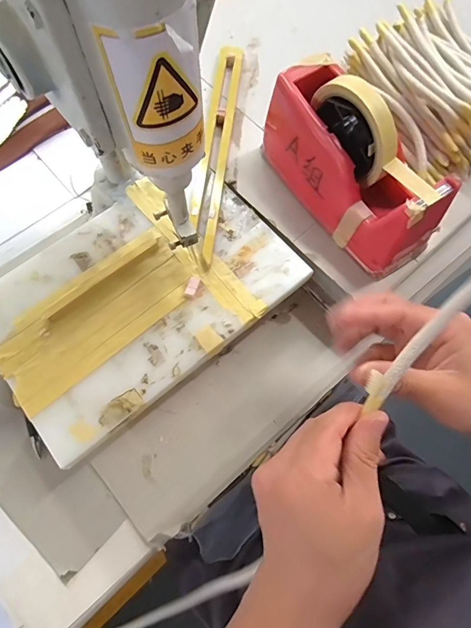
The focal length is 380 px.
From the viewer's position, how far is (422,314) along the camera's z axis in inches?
10.99

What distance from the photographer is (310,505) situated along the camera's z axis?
20.9 cm

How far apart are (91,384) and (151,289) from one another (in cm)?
10.7

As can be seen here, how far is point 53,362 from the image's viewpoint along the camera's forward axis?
0.35 meters

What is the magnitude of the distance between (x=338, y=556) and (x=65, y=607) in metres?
0.28

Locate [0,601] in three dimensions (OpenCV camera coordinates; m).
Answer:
(-0.211, 0.259, 0.337)

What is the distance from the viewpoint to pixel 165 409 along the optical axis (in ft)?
1.32

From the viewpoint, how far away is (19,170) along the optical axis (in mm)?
502

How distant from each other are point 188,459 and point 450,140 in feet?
1.41

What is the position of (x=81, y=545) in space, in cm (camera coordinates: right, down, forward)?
(-14.6, 21.9, 35.5)

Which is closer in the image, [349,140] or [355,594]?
[355,594]

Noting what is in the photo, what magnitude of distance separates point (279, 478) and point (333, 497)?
0.03 meters

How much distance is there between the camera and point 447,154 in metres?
0.42

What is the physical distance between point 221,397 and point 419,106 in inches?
14.96

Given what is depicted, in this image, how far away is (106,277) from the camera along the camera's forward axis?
0.38 meters

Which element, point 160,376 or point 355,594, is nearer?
point 355,594

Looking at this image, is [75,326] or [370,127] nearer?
[370,127]

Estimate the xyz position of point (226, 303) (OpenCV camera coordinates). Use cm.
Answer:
(-1.0, -1.0, 38.1)

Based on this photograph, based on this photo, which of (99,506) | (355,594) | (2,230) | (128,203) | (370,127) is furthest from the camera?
(2,230)

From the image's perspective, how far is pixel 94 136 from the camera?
0.23 meters

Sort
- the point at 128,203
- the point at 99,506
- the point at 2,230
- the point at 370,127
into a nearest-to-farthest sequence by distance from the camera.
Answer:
1. the point at 370,127
2. the point at 99,506
3. the point at 128,203
4. the point at 2,230

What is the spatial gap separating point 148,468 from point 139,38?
35.1cm

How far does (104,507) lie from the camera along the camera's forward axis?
0.37 meters
